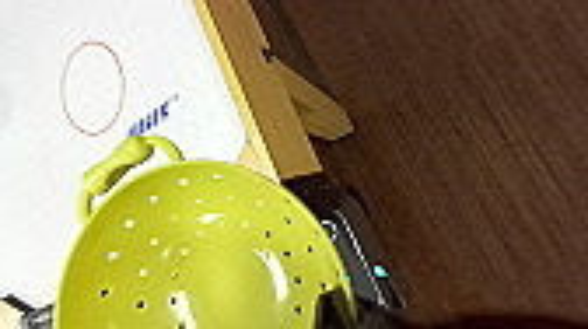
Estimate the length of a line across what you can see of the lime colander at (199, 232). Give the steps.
True span ≈ 11.4 cm
Endpoints: (82, 232), (323, 232)
Span in the image = 323 − 82 = 241 px
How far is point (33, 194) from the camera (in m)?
0.467
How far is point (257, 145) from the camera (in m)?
0.310
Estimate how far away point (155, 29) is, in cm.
36.5
